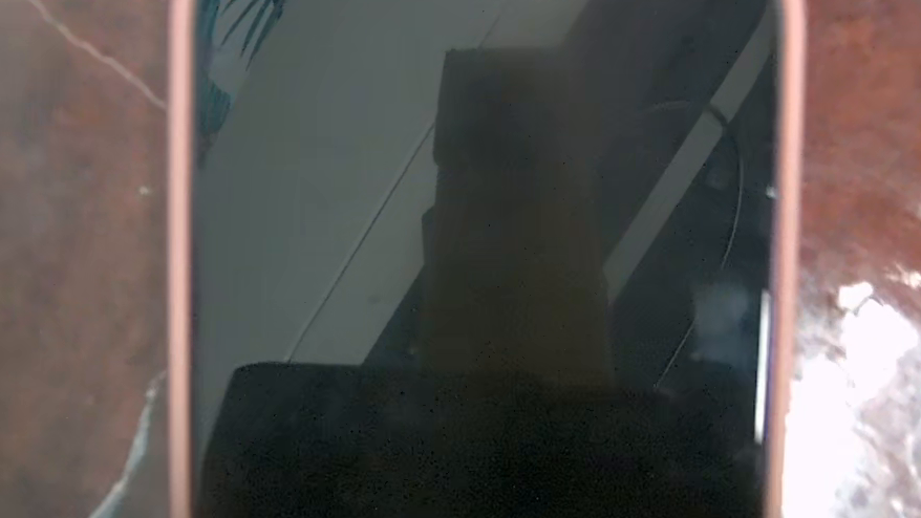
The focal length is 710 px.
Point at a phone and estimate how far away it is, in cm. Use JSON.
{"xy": [488, 184], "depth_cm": 8.9}
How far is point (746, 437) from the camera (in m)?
0.087
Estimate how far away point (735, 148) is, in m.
0.088
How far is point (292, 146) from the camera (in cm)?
9.2
